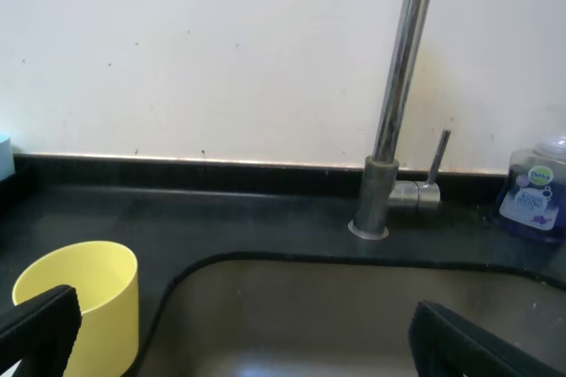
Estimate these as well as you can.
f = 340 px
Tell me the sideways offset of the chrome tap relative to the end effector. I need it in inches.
To be in line with the chrome tap, the fingertips should slide 6.1 inches right.
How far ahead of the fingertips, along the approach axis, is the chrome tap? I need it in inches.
Only counting the approach direction, the chrome tap is forward of the fingertip plane by 11.7 inches.
